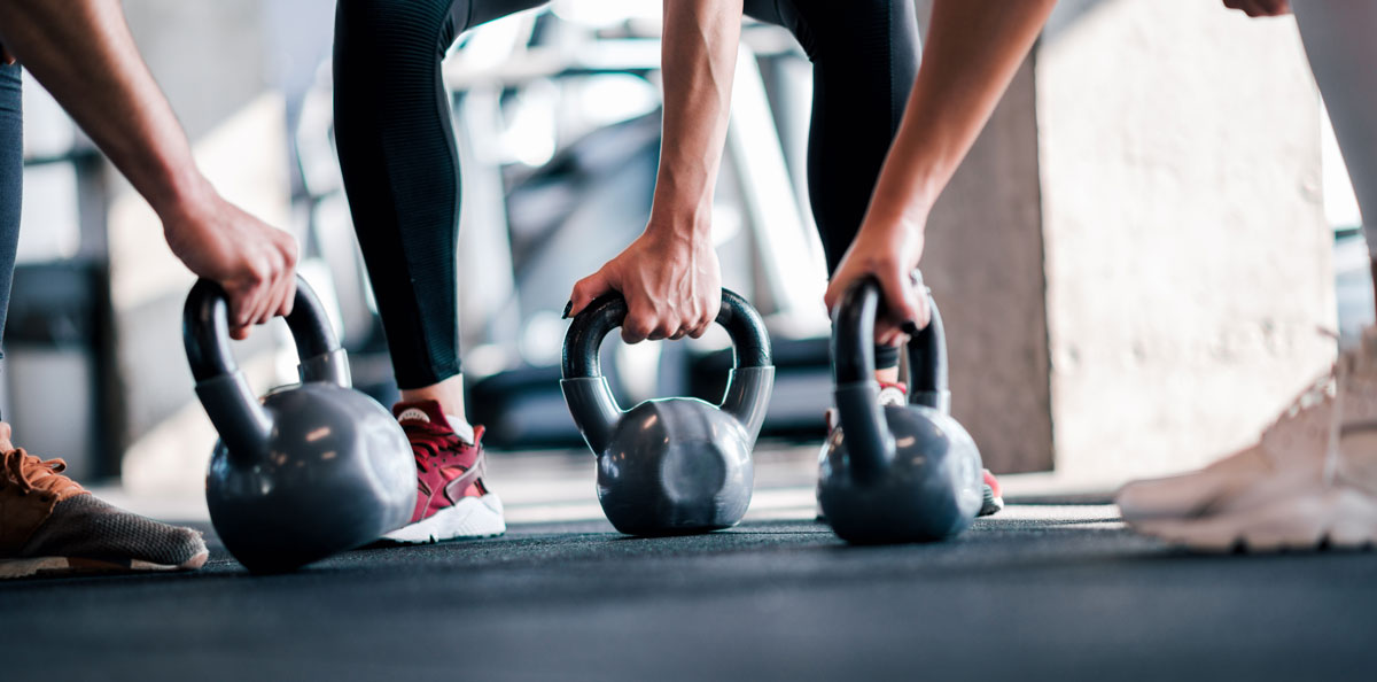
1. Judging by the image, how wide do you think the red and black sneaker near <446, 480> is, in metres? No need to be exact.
0.12 metres or so.
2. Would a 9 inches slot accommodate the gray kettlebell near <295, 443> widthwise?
yes
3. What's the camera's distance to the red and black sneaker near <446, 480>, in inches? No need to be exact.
Estimated at 73 inches.
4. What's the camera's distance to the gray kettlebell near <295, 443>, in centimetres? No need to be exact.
The camera is 147 centimetres from the gray kettlebell near <295, 443>.
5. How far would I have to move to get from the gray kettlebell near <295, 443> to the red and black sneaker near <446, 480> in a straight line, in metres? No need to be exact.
I get 0.38 metres.
